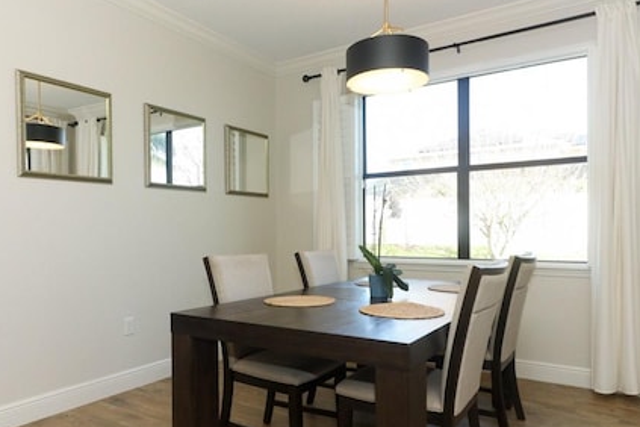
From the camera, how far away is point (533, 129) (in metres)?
3.63

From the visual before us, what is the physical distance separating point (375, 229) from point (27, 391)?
2.93m

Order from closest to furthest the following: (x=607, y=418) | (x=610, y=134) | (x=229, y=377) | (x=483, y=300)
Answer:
(x=483, y=300), (x=229, y=377), (x=607, y=418), (x=610, y=134)

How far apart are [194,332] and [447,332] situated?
99 cm

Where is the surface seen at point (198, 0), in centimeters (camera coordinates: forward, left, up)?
(337, 88, 153)

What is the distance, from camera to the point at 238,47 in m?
4.17

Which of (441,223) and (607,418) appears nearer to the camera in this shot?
(607,418)

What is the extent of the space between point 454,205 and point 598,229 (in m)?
1.04

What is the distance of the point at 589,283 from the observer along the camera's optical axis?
130 inches

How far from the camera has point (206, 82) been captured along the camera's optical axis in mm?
3933

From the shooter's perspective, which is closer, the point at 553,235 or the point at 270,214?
the point at 553,235

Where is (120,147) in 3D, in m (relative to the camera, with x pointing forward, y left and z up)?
(3.18, 1.40, 0.46)

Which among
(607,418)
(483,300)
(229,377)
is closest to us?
(483,300)

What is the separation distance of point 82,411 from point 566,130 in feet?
12.5

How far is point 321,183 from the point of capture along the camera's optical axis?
4.28 m

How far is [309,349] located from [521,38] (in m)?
3.09

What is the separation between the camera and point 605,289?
309 cm

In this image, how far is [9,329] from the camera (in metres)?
2.51

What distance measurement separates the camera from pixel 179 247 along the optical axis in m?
3.61

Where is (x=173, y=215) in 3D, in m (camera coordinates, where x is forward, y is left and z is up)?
(3.57, 1.16, -0.02)

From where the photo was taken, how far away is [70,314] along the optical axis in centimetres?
281

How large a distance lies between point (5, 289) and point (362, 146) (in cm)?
304

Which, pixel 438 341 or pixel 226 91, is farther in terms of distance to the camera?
pixel 226 91
